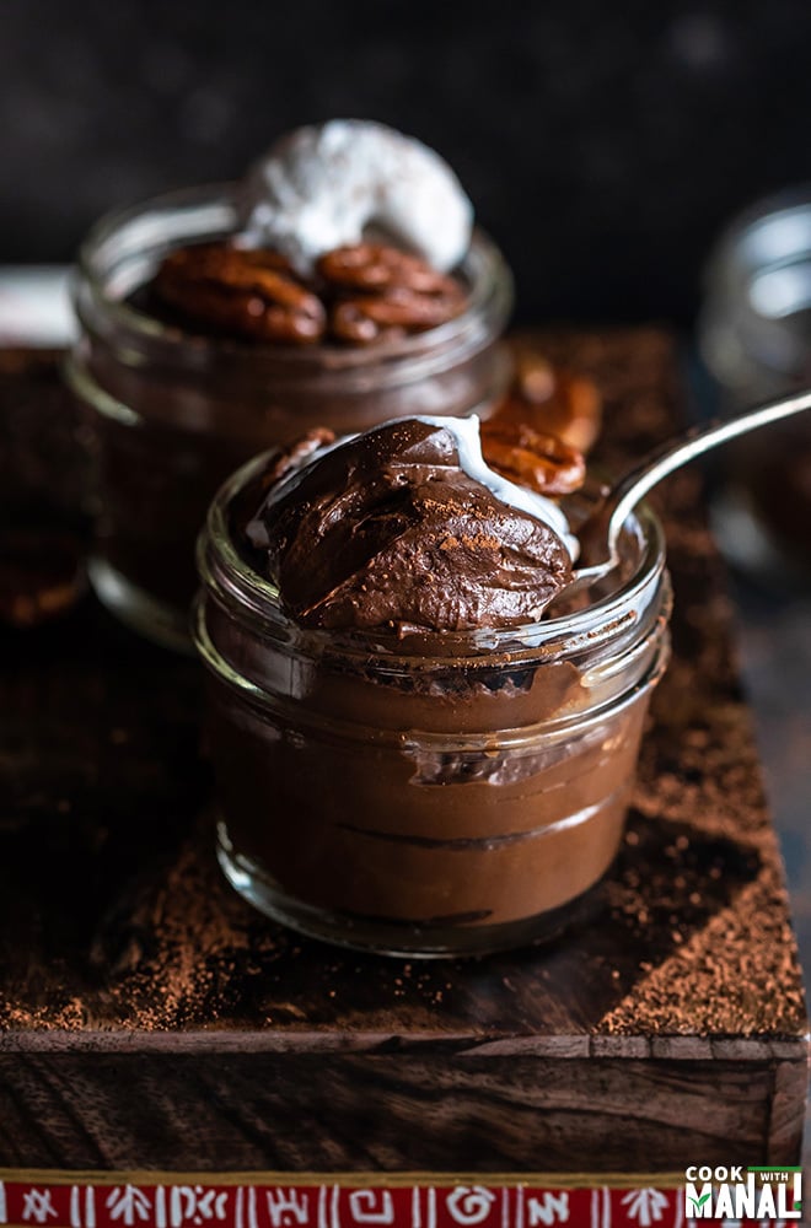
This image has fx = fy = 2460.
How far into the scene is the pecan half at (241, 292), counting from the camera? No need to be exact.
43 cm
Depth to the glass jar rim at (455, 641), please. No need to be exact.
35 cm
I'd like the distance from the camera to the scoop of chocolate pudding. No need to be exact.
35 cm
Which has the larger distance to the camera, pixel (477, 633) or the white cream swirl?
the white cream swirl
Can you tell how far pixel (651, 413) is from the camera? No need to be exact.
54 cm
